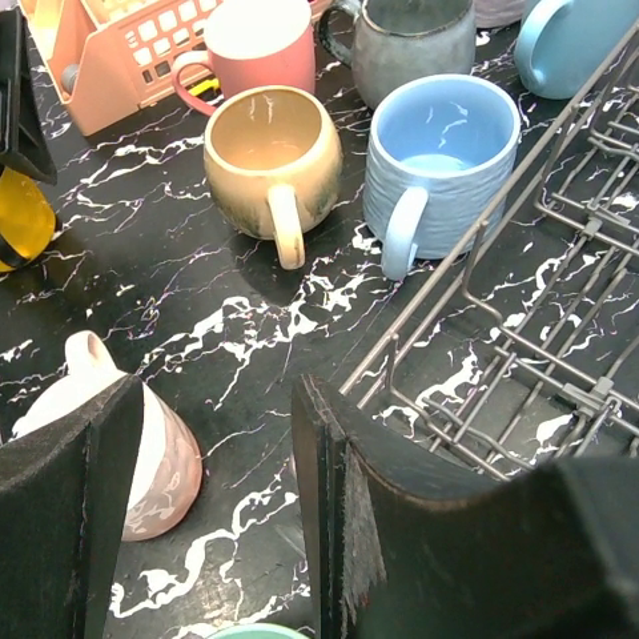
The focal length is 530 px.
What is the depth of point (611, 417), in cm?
30.8
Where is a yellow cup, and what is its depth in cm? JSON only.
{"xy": [0, 222], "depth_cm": 41.0}
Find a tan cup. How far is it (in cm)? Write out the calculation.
Position in the image: (273, 153)
Endpoints: (215, 111), (331, 210)
Span in the image = sqrt((331 - 215)^2 + (210 - 111)^2) = 153 px
True span: about 10.8 cm
Depth = focal length * true span / span in the image = 530 * 10.8 / 153 = 37.4 cm
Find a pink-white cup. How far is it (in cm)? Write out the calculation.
Position in the image: (258, 40)
Endpoints: (174, 61), (313, 48)
Span in the image = sqrt((313 - 174)^2 + (61 - 48)^2) = 140 px
True span: about 10.9 cm
Depth = focal length * true span / span in the image = 530 * 10.9 / 140 = 41.3 cm
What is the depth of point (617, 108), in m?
0.41
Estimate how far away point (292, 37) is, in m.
0.38
